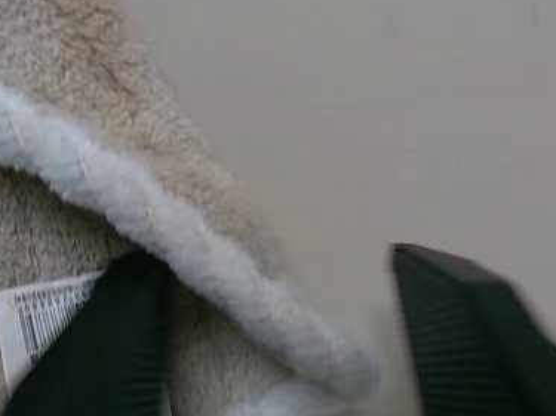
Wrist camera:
Out of the spot at pixel (350, 394) and the spot at pixel (65, 336), which one is the farther away? Answer: the spot at pixel (350, 394)
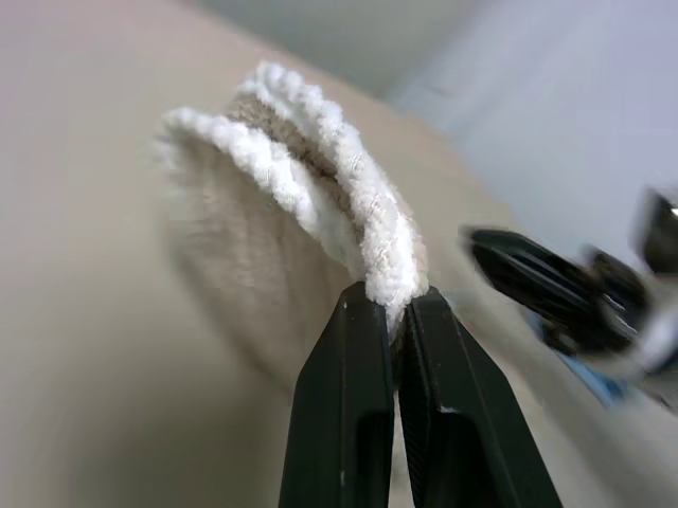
Out of the spot at pixel (607, 312) and the edging at (372, 228), which one is the farther away? Answer: the spot at pixel (607, 312)
